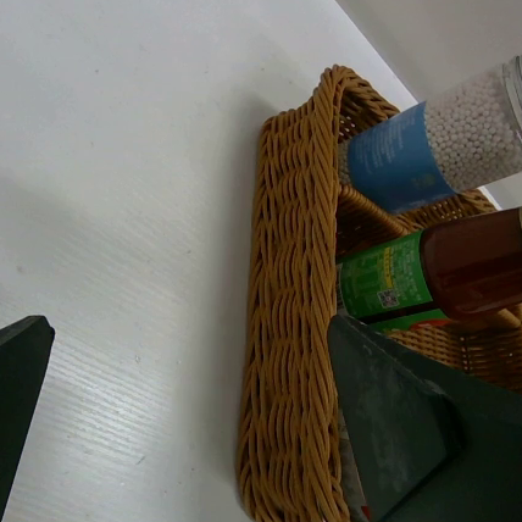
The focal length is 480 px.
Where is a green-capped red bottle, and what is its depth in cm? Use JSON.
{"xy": [475, 266], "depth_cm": 22.3}
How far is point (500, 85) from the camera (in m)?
0.239
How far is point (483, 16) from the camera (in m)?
0.491
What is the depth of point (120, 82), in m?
0.267
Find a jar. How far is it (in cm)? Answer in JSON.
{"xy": [505, 121], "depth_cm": 23.6}
